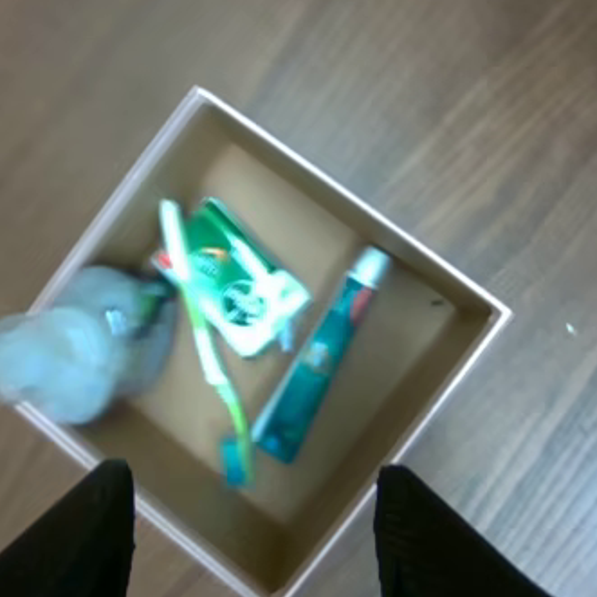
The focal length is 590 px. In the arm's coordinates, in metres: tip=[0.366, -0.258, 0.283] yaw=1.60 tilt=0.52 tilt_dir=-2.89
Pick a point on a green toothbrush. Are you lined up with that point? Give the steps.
Green toothbrush: at (238, 444)
Where the gripper would land: (310, 353)
Error right in the picture ≈ -0.047 m
Error up in the picture ≈ -0.060 m
Picture right, in the arm's axes = (cos(yaw), sin(yaw)) = (cos(1.60), sin(1.60)) = (-0.029, 1.000)
Picture up, in the arm's axes = (-sin(yaw), cos(yaw)) = (-1.000, -0.029)
Move = error right × picture right + error up × picture up = -0.047 × (-0.029, 1.000) + (-0.060) × (-1.000, -0.029) = (0.061, -0.045) m
New position = tip + move = (0.366, -0.258) + (0.061, -0.045) = (0.427, -0.303) m
Distance to move = √(0.061² + (-0.045)²) = 0.076 m
Lined up (within 0.02 m)? 0.076 ≥ 0.02, so no
